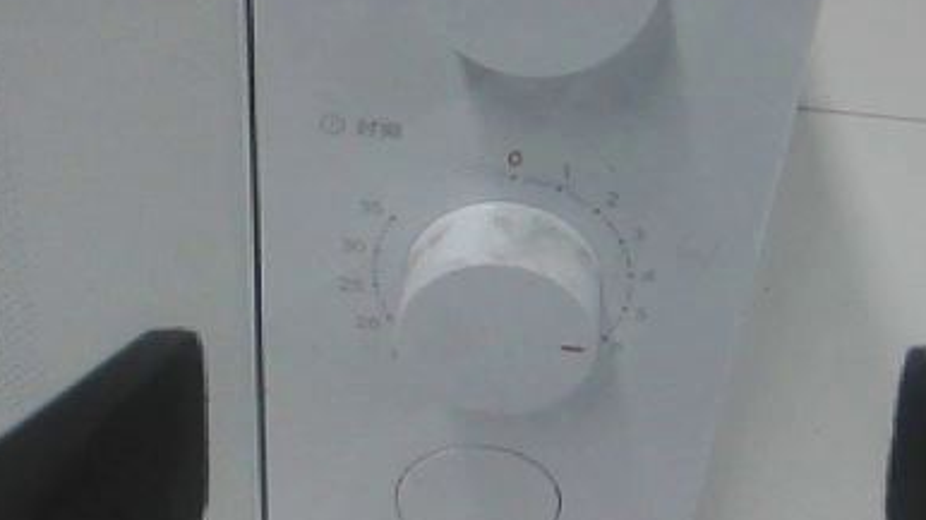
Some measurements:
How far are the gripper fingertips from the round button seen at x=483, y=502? Approximately 14.4 centimetres.
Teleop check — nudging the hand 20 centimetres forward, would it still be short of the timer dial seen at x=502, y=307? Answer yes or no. No.
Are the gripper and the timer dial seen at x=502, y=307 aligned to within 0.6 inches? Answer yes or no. No.
